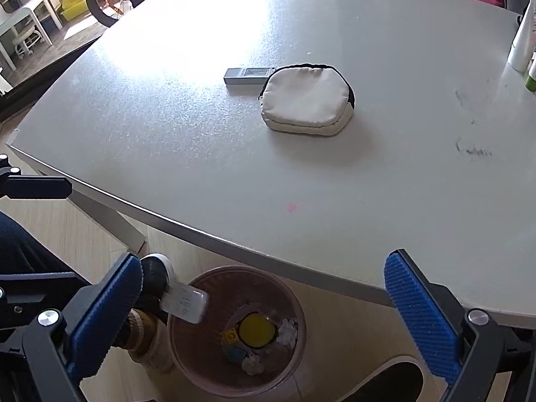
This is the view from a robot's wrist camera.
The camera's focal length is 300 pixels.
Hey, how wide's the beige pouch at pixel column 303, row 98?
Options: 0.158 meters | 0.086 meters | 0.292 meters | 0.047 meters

0.086 meters

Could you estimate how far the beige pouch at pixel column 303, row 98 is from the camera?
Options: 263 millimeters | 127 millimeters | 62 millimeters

263 millimeters

